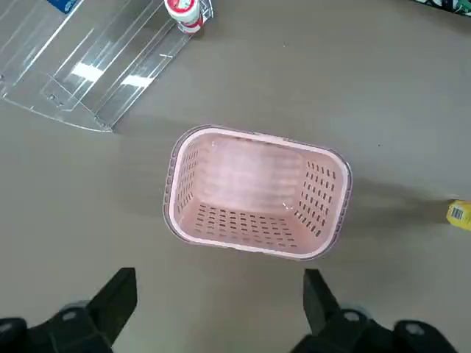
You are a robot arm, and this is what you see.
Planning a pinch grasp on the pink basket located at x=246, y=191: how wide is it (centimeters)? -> 20.0 cm, roughly.
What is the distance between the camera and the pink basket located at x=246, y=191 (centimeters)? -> Roughly 64.0 cm.
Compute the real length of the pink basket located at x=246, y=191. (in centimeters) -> 29.9 cm.
